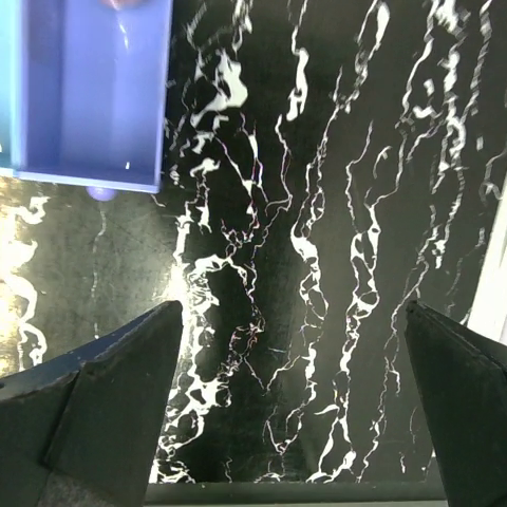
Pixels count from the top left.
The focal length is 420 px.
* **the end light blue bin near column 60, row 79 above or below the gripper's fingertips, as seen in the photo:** above
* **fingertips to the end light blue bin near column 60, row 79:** 9.7 inches
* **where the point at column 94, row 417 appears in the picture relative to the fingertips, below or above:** below
